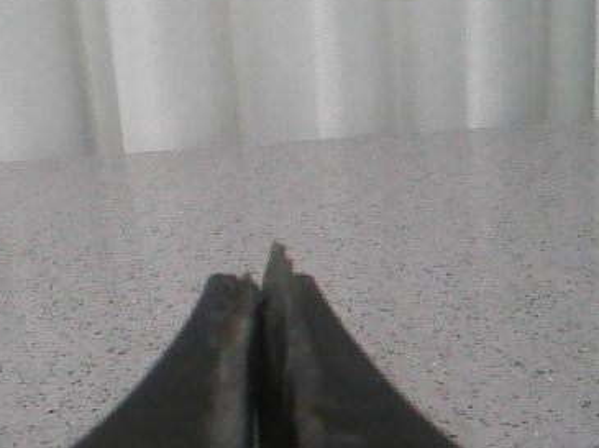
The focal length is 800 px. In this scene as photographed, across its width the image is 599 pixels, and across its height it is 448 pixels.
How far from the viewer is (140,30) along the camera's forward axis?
678 mm

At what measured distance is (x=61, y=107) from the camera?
2.325 feet

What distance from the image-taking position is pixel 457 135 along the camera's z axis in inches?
27.58

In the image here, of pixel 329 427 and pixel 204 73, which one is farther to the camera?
pixel 204 73

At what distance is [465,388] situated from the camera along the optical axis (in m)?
0.326

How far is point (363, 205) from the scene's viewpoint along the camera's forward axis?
0.540 metres

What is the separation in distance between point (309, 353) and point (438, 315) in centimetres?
29.6

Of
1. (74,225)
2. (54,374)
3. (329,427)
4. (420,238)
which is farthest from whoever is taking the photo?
(74,225)

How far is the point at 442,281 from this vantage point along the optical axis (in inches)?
16.53

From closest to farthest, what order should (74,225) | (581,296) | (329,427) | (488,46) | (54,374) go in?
1. (329,427)
2. (54,374)
3. (581,296)
4. (74,225)
5. (488,46)

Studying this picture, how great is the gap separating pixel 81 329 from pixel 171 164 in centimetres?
30.0

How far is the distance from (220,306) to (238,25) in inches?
23.81

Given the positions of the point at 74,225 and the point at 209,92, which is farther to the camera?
the point at 209,92

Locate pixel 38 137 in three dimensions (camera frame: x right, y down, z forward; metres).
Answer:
(-0.235, -0.078, 0.714)

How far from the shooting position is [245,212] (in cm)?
54.5

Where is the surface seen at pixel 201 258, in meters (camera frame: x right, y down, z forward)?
(-0.058, 0.020, 0.475)

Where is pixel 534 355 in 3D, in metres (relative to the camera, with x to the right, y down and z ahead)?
(0.096, 0.053, 0.344)

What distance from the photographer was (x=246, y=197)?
22.72 inches

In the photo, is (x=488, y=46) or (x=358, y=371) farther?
(x=488, y=46)

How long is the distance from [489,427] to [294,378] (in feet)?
0.746

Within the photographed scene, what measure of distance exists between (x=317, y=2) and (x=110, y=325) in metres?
0.377

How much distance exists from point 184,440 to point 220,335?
2.6 cm

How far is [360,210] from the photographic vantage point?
1.740 ft
